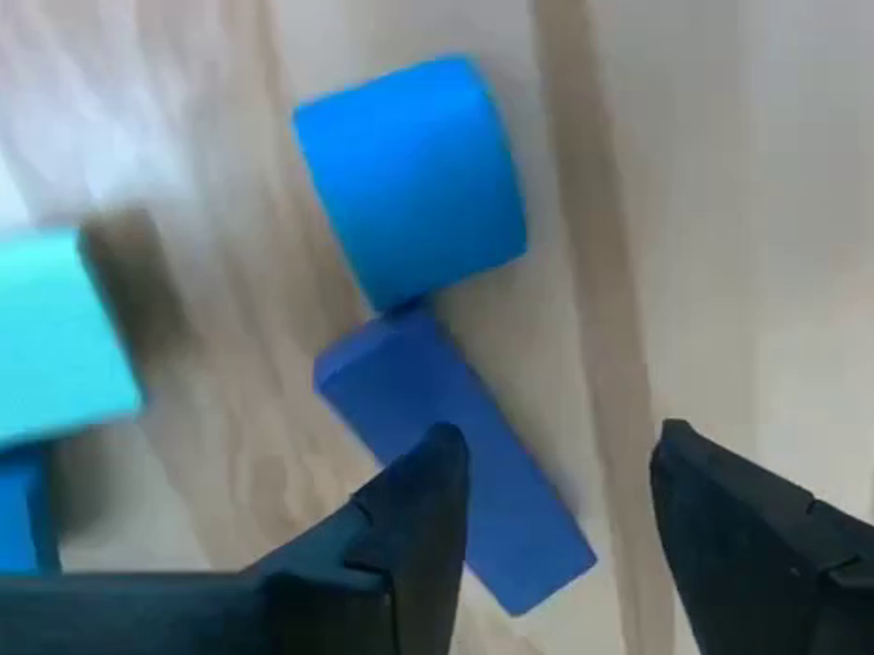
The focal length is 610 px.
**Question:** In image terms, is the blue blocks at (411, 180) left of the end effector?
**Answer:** Yep

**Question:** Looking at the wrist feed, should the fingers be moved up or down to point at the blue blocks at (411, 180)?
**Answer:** up

